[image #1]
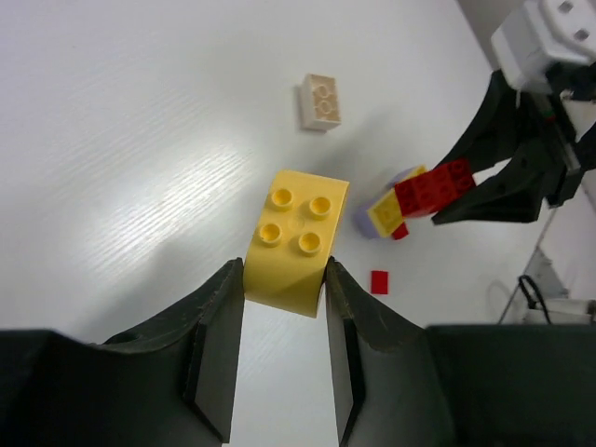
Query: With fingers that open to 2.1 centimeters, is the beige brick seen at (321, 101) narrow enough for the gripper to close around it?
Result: no
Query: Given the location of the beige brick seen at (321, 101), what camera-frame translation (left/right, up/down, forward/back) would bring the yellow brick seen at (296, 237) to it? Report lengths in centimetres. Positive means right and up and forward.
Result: 2.0, 12.0, 20.4
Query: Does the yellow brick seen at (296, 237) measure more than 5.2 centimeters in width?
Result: no
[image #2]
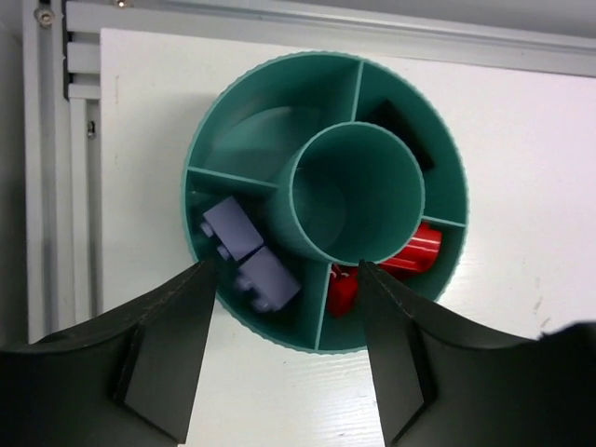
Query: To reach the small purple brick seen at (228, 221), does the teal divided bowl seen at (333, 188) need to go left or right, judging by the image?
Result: left
